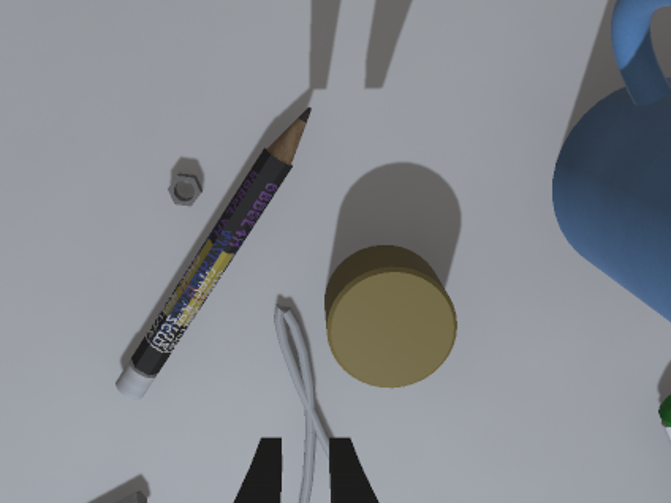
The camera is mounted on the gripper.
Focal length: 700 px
the nut at (178, 196) camera distance	231 mm
the cylinder at (388, 317) observed depth	220 mm
the spot at (345, 400) camera range	258 mm
range to the pencil at (211, 261)	230 mm
